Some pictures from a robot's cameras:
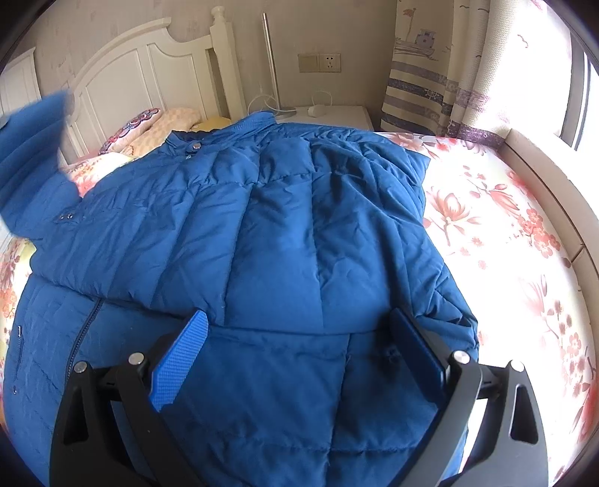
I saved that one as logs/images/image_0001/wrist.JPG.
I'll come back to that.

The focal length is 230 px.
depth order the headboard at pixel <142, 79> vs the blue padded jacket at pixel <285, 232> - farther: headboard
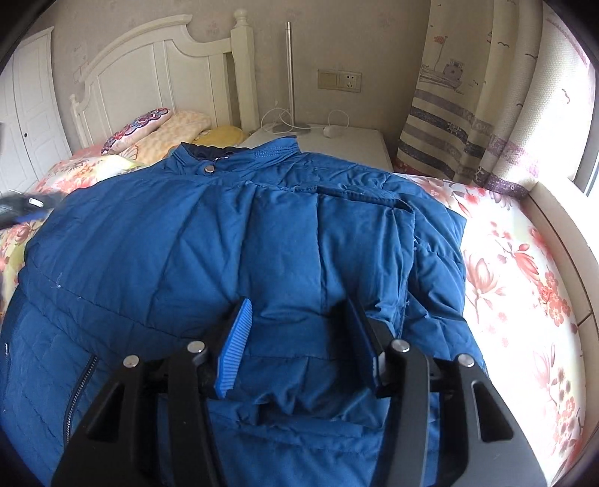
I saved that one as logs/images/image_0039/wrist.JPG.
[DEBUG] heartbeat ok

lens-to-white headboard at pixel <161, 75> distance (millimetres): 733
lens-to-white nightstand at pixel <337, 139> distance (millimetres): 744
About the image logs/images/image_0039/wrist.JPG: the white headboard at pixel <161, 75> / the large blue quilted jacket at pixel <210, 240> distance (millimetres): 1182
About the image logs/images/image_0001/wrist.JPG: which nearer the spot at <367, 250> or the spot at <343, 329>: spot at <343, 329>
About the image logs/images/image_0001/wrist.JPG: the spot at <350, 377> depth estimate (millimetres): 94
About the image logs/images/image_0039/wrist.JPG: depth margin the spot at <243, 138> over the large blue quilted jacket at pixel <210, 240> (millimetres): 702
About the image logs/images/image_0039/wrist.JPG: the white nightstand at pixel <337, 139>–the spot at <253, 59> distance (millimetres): 496
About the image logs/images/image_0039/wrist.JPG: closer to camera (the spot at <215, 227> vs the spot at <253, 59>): spot at <215, 227>
